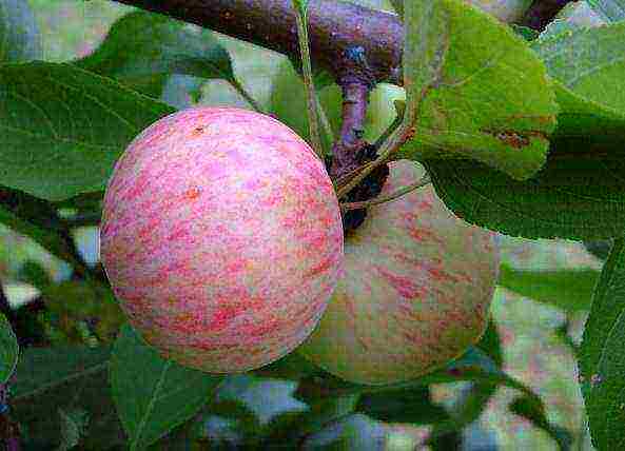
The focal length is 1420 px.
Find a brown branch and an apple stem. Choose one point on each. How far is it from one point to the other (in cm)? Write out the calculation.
Brown branch: pixel (351, 130), depth ≈ 41.0 cm
Apple stem: pixel (387, 197), depth ≈ 39.6 cm
Offset across the image ≈ 2.2 cm
Depth offset = 41.0 − 39.6 = 1.4 cm
Straight-line distance = √(offset across the image² + depth offset²) = √(2.2² + 1.4²) = 2.6 cm
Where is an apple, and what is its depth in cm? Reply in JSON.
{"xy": [220, 238], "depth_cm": 34.3}
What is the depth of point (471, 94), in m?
0.331
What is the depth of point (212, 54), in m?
0.524
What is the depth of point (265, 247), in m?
0.345
